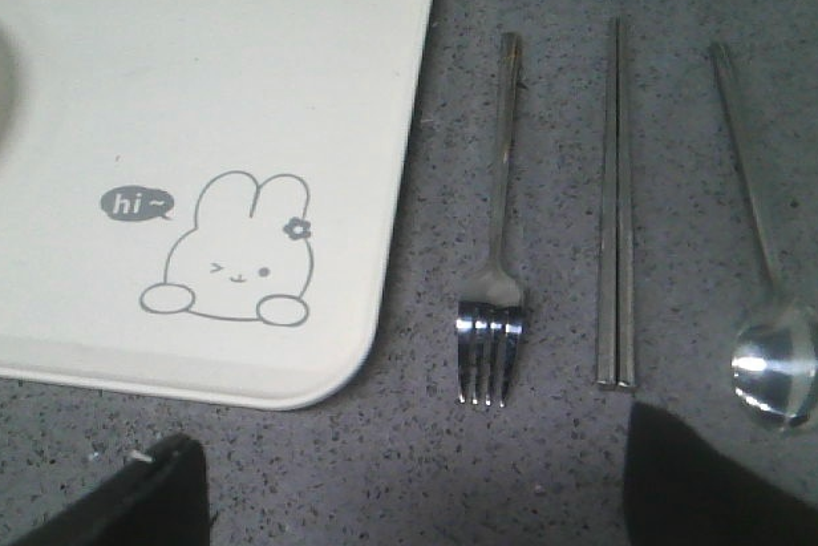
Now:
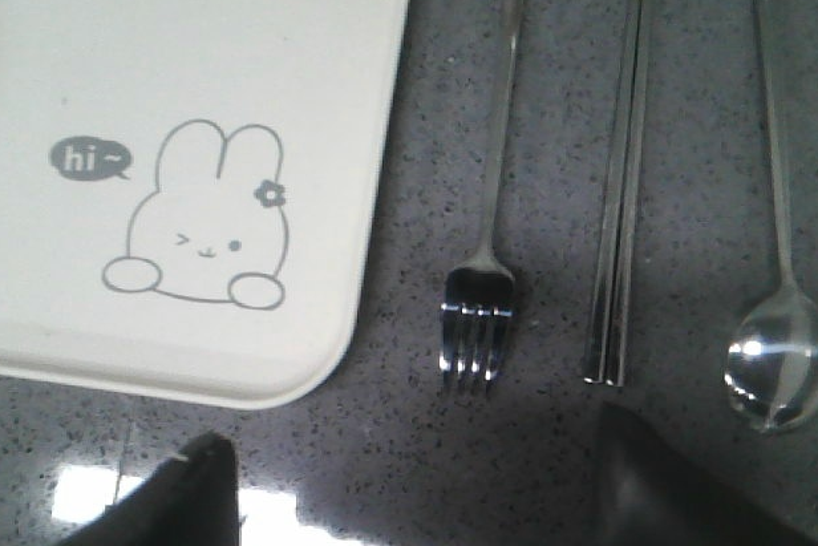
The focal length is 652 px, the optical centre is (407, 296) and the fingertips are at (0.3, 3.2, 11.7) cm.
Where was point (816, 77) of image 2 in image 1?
[779, 129]
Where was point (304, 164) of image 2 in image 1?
[329, 204]
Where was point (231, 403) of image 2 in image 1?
[254, 406]
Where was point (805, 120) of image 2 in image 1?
[775, 162]
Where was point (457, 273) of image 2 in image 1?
[469, 290]
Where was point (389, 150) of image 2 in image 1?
[404, 193]
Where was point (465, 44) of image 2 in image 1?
[468, 110]
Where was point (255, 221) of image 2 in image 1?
[283, 251]
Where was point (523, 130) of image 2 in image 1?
[523, 175]
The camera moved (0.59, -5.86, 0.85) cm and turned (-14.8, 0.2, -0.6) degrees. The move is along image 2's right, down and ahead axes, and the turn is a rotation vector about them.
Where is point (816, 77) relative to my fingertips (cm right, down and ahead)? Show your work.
Same point in image 1: (779, 129)
Lens distortion: small
Without the rotation = (779, 129) rotated by (14.8, -0.2, 0.6) degrees = (819, -63)
Disparity in y = -63 - 77 = -140 px
Pixels from centre = -63 - 296 = -359 px
Depth = (focal length × move down - pixels from centre × move ahead) / disparity = (652 × (-5.86) - (-359) × 0.85) / (-140) = (-3820.72 - (-305.15)) / (-140) = -3515.57 / (-140) = 25.1 cm
Right of the camera ≈ 15.6 cm
Down from the camera ≈ -8.3 cm
From the fingertips = (right, down, depth) - fingertips = (15.6, -8.3, 25.1) - (0.3, 3.2, 11.7) = (15.3, -11.5, 13.4) cm
Would the fingertips close on that exact spot? no
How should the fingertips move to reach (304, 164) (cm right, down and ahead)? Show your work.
Same point in image 1: (329, 204)
Lens distortion: small
Without the rotation = (329, 204) rotated by (14.8, -0.2, 0.6) degrees = (323, 20)
Disparity in y = 20 - 164 = -144 px
Pixels from centre = 20 - 296 = -276 px
Depth = (focal length × move down - pixels from centre × move ahead) / disparity = (652 × (-5.86) - (-276) × 0.85) / (-144) = (-3820.72 - (-234.6)) / (-144) = -3586.12 / (-144) = 24.9 cm
Right of the camera = (x - centre x) × depth / focal length = (304 - 407) × 24.9 / 652 = -3.9 cm
Down from the camera = (y - centre y) × depth / focal length = (164 - 296) × 24.9 / 652 = -5.0 cm
From the fingertips = (right, down, depth) - fingertips = (-3.9, -5.0, 24.9) - (0.3, 3.2, 11.7) = (-4.2, -8.2, 13.2) cm
Would the fingertips close on that exact spot? no
